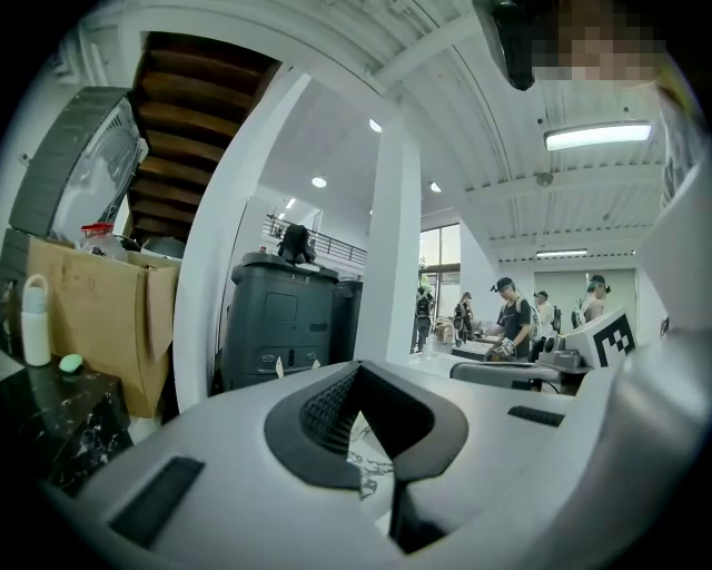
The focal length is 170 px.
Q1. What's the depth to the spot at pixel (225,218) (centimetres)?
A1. ~59.6 centimetres

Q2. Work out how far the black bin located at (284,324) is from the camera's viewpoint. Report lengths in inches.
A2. ~29.8 inches

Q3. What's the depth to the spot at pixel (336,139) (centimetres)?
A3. ~413.1 centimetres

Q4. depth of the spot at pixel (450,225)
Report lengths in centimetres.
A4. ~607.5 centimetres

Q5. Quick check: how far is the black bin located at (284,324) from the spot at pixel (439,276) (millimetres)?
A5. ~6497 millimetres

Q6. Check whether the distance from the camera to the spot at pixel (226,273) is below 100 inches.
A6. yep

